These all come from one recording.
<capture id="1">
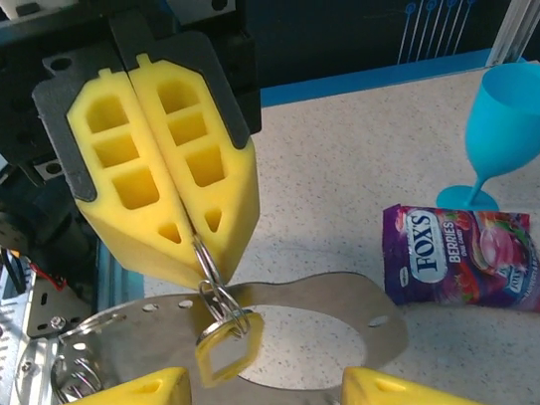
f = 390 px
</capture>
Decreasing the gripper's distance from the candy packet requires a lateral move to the right.
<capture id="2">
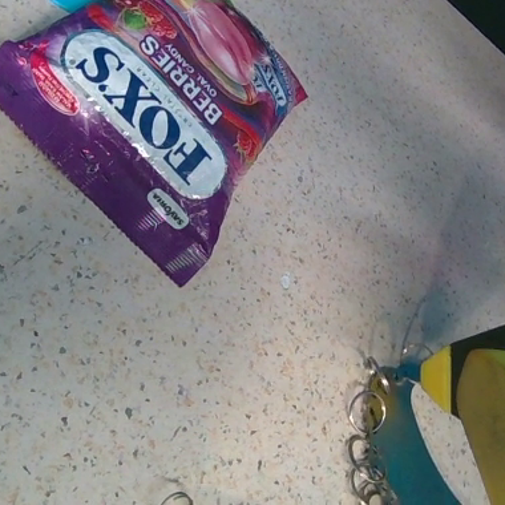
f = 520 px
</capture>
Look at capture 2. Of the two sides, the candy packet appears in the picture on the left.
